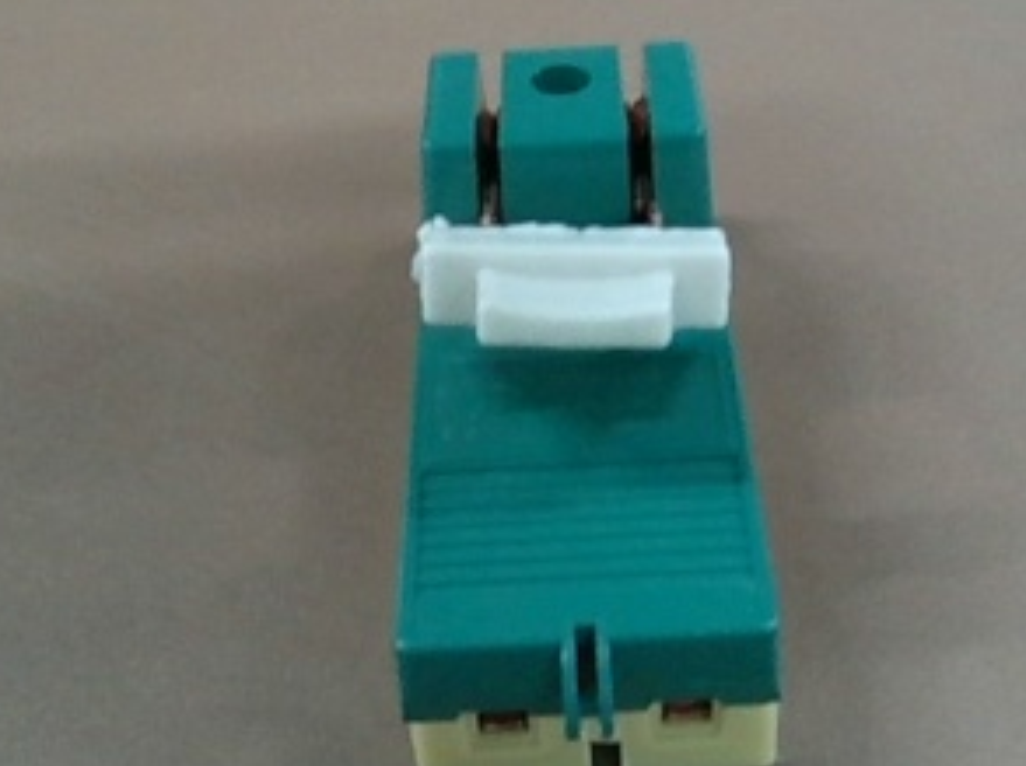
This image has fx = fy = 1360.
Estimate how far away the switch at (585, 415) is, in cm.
17.2
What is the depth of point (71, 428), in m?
0.221
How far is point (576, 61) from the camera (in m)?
0.208
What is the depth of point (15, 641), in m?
0.189
